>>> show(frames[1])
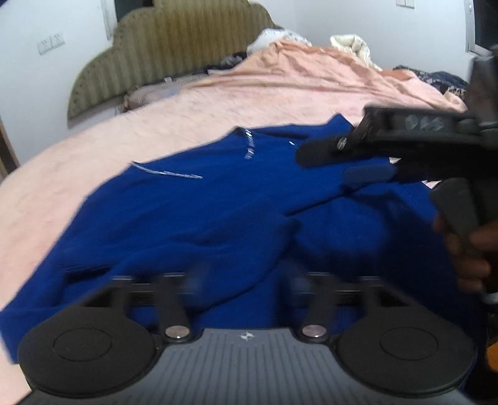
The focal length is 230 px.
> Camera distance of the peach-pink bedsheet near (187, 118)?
Around 489mm
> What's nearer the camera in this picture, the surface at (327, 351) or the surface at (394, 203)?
The surface at (327, 351)
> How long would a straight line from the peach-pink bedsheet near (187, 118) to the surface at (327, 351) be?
Around 522mm
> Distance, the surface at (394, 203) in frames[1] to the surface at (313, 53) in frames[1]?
Around 830mm
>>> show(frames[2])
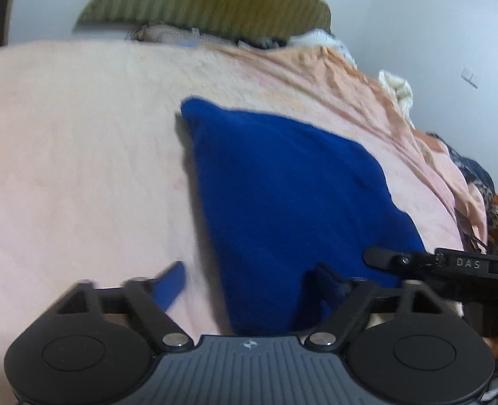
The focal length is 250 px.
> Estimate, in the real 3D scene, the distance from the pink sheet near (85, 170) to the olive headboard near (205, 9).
Around 1480mm
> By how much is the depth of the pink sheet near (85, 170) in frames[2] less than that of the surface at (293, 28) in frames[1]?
1672mm
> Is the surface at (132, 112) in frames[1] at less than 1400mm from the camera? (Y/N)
Y
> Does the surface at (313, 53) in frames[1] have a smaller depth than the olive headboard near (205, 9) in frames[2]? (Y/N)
Y
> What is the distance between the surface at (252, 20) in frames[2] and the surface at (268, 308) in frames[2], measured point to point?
Around 1753mm
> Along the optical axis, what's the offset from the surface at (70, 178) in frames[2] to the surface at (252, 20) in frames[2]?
Around 1180mm
